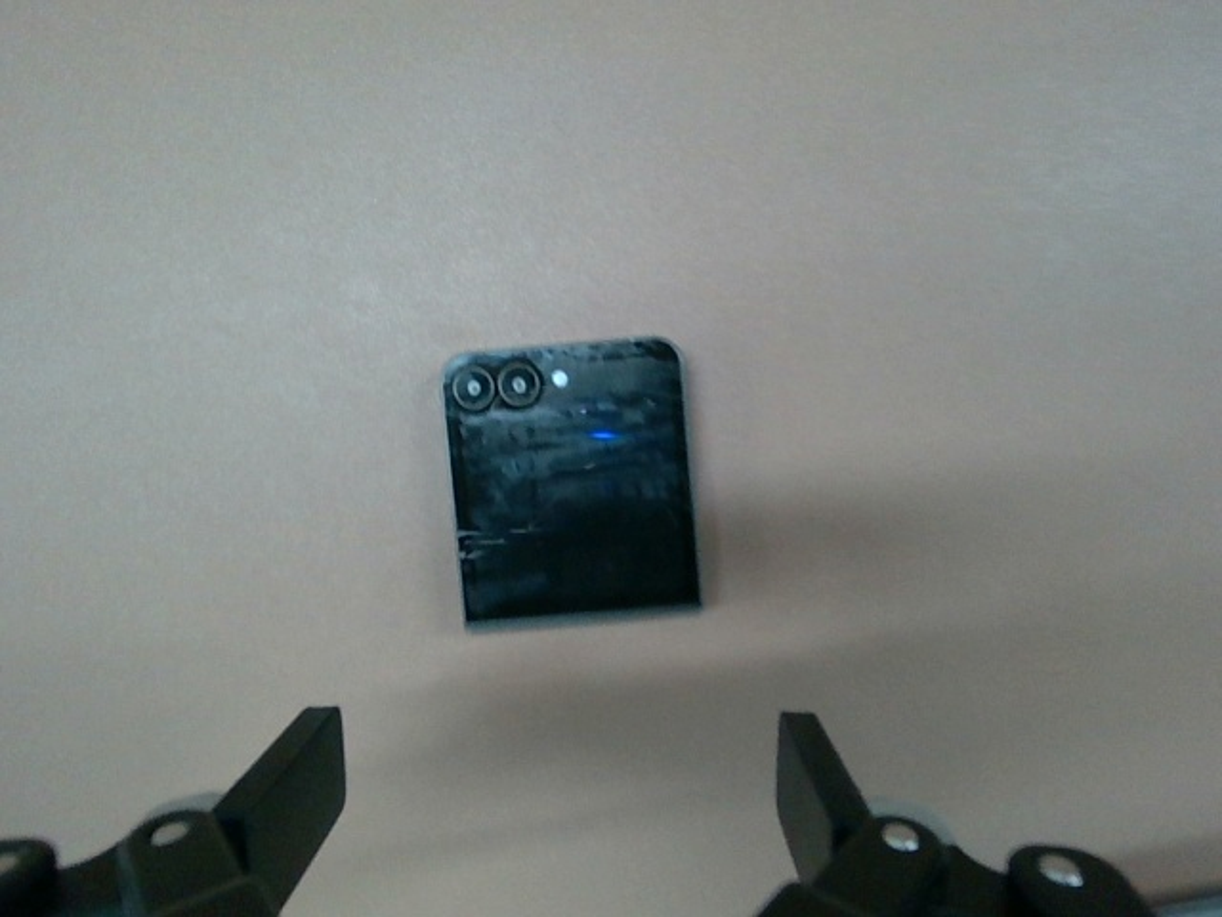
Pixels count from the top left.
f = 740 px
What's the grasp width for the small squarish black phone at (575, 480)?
Approx. 7.1 cm.

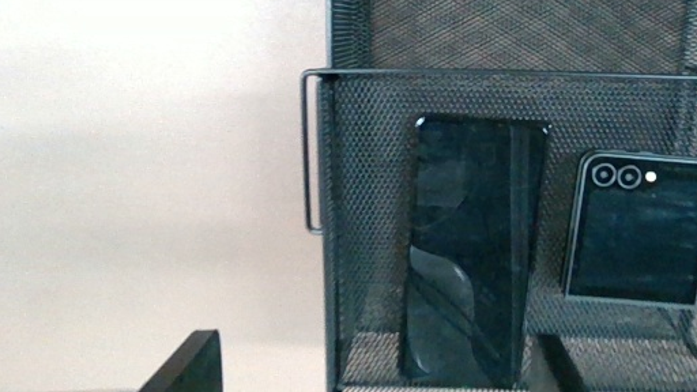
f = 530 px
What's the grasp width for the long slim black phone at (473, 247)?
Approx. 6.5 cm.

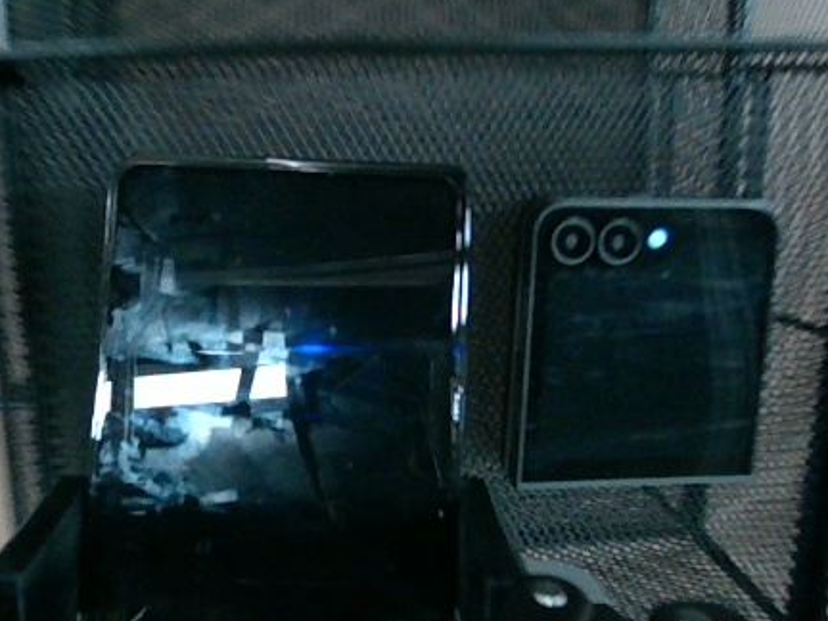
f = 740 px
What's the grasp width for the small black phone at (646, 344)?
Approx. 7.3 cm.

